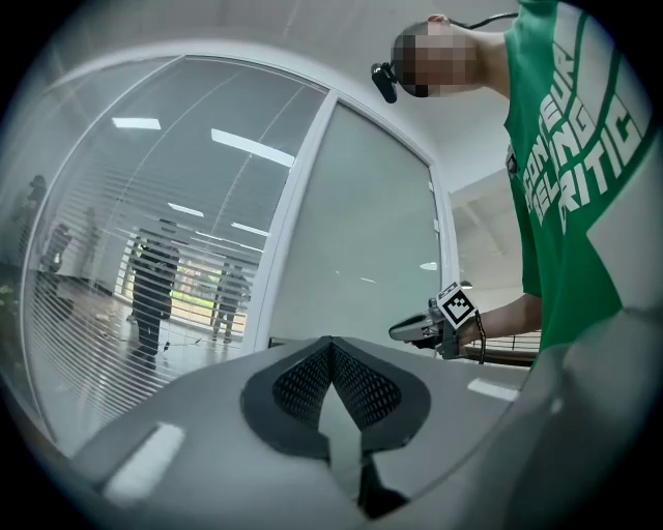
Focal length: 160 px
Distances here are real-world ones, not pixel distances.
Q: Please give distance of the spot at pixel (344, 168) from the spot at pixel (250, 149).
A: Around 14.7 in
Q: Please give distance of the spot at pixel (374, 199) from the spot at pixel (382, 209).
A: Around 2.3 in
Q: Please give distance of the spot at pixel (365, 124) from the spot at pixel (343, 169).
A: Around 17.4 in
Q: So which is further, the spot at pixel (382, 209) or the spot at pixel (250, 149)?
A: The spot at pixel (382, 209)
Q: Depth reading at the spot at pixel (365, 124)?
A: Around 28.3 in
